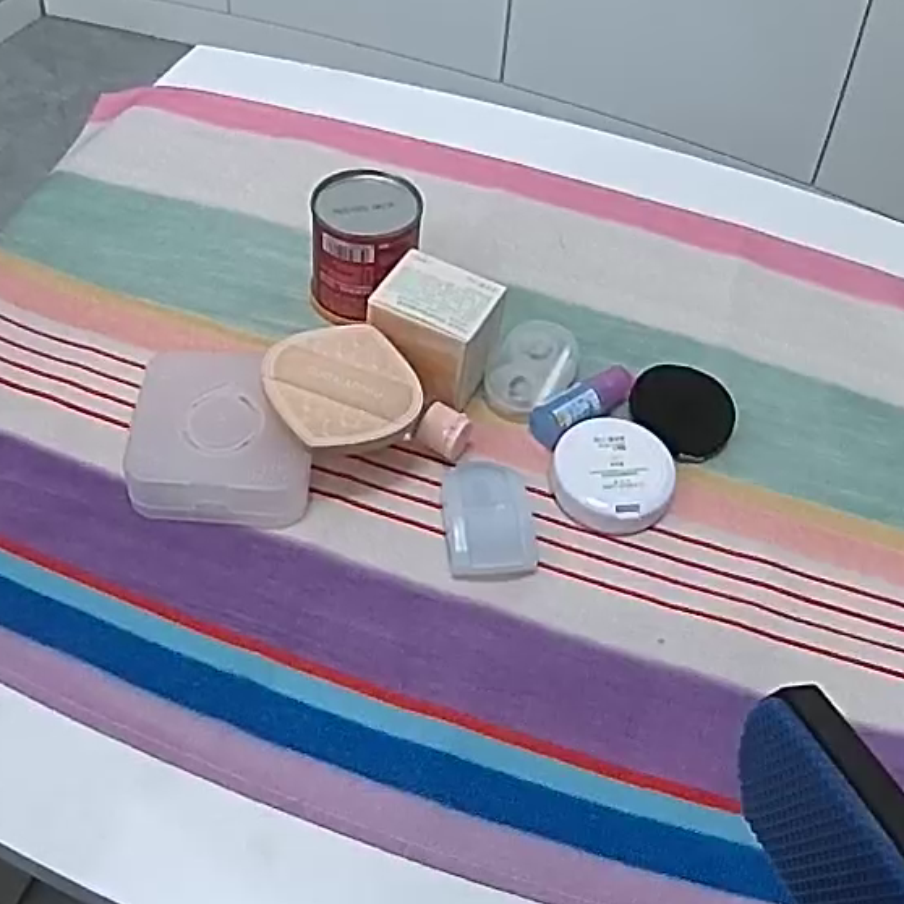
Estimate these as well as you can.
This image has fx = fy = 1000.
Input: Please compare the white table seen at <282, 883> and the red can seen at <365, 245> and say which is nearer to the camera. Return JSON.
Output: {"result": "white table"}
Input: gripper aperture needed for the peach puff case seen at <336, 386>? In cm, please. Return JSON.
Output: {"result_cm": 6.5}
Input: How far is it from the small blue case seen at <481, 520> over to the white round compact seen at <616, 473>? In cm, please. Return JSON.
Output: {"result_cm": 6.7}
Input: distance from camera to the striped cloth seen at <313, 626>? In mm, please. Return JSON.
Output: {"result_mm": 398}
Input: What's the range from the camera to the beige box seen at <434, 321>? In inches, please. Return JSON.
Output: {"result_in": 17.5}
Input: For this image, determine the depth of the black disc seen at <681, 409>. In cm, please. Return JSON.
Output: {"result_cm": 46.2}
